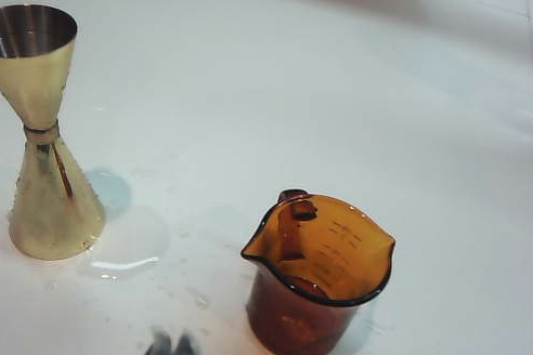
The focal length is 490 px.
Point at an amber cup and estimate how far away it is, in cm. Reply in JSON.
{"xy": [321, 257], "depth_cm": 25.4}
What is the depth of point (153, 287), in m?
0.260
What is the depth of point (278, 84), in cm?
40.7
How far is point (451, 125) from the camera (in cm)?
39.3
